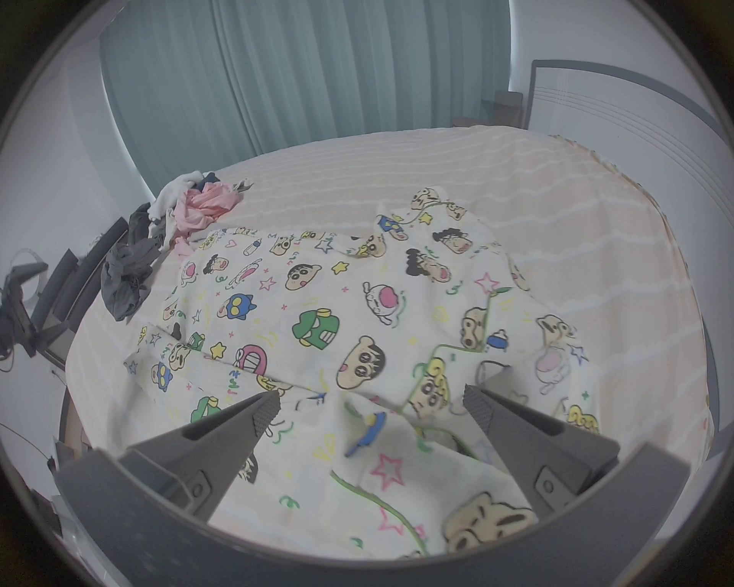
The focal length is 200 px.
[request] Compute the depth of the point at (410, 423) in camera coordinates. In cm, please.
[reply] 11.7 cm.
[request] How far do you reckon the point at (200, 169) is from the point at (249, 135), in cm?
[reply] 65.0 cm.
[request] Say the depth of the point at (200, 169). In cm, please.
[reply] 123.2 cm.
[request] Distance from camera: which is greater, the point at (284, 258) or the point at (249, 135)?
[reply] The point at (249, 135).
